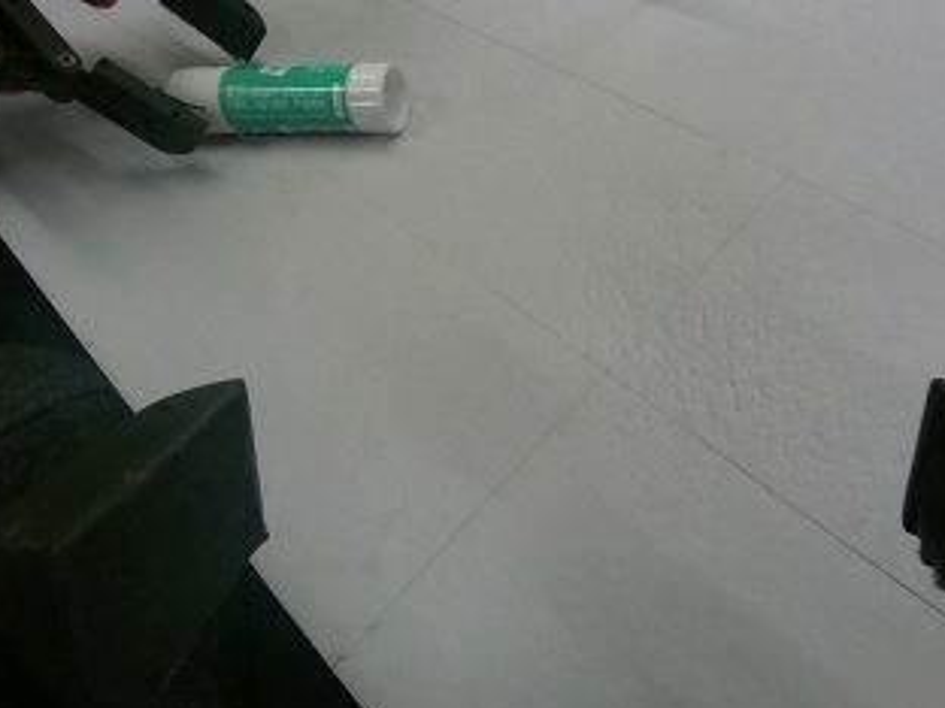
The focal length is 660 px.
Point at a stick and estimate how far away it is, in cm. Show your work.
Pixel: (295, 95)
Edge pixels: (287, 68), (287, 134)
Apparent size = 134 - 68 = 66 px
Real size ≈ 2.4 cm
Depth = focal length · real size / apparent size = 660 · 2.4 / 66 = 24.0 cm
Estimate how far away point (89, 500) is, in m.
0.060
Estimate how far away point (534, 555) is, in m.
0.174
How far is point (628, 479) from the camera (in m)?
0.178
